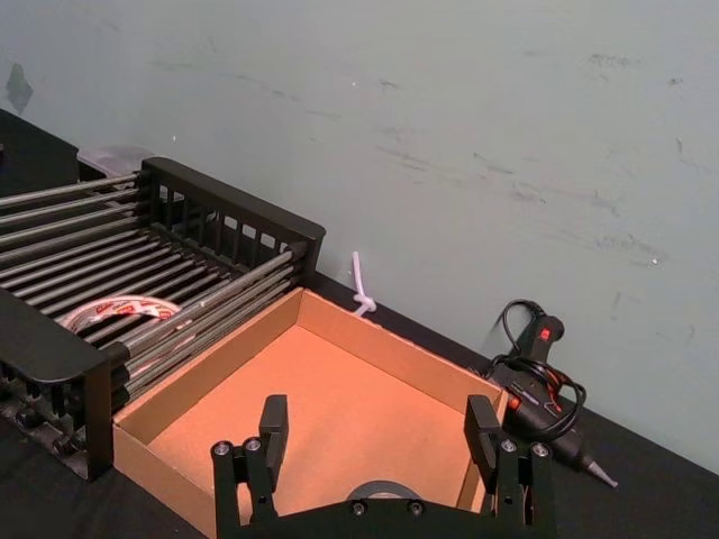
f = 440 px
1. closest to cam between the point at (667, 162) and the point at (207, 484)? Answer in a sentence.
The point at (207, 484) is nearer.
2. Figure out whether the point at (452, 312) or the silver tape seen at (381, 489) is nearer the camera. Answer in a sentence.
The silver tape seen at (381, 489) is nearer.
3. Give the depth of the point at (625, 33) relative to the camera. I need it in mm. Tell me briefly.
Estimated at 331 millimetres.
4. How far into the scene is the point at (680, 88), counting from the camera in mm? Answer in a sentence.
That's 327 millimetres.
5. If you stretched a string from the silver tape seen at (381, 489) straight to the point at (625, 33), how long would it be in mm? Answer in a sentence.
It's about 370 millimetres.
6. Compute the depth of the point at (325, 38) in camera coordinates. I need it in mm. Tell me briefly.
About 434 millimetres.
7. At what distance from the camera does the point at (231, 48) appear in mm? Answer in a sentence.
I'd estimate 487 millimetres.
